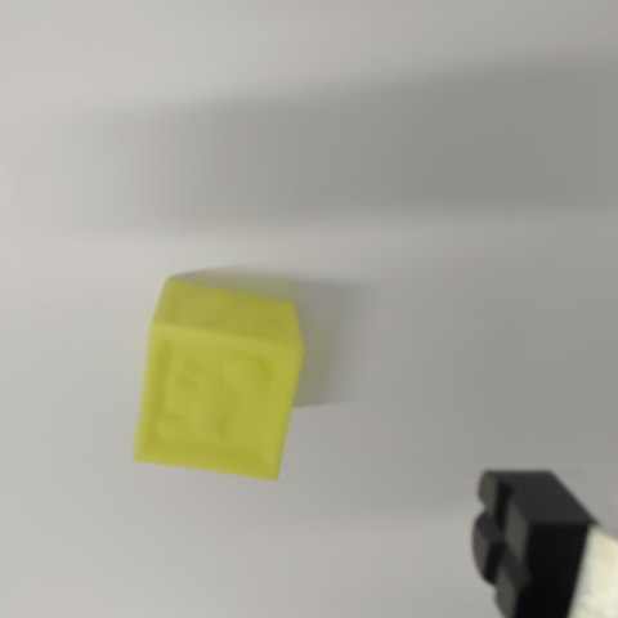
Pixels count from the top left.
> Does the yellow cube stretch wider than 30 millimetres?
Yes
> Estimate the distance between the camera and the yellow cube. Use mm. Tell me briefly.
The yellow cube sits 222 millimetres from the camera.
